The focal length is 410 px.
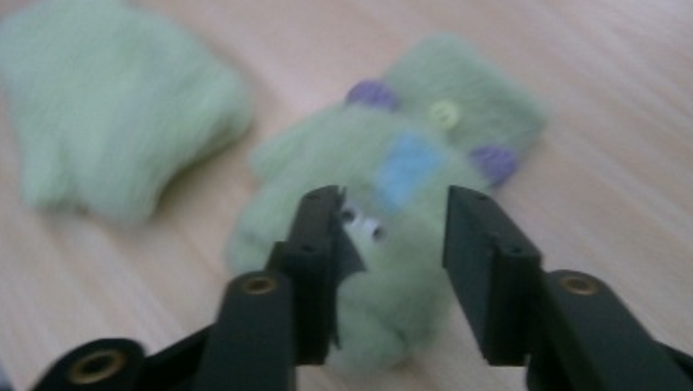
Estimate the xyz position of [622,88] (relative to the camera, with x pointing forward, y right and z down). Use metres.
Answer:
(0.153, 0.106, -0.041)

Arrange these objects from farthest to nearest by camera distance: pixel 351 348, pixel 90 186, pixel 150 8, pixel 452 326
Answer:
pixel 150 8, pixel 90 186, pixel 452 326, pixel 351 348

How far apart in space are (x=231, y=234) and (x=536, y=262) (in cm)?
10.3

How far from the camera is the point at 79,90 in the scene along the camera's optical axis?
157mm

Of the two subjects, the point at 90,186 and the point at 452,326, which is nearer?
the point at 452,326

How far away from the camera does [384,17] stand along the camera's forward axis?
175mm

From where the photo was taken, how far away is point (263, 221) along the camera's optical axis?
0.389 ft

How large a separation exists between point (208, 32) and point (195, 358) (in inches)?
6.25

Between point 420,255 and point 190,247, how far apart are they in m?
0.087

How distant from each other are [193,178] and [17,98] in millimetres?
77

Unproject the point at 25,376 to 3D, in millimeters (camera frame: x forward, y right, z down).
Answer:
(136, -106, 60)

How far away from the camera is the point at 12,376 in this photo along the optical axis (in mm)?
136

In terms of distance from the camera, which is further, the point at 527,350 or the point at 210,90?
the point at 210,90

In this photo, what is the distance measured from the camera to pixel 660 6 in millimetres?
165

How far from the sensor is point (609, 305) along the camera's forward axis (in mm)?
61

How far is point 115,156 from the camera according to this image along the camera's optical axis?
0.142 meters

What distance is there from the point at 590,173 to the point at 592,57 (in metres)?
0.052

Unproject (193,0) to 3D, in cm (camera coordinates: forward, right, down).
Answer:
(19.0, -7.1, -9.1)

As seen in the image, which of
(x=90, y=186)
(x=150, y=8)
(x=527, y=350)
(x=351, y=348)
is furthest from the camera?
(x=150, y=8)

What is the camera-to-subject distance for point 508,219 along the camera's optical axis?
0.268ft

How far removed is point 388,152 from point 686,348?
0.106 meters

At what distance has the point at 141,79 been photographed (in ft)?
0.512
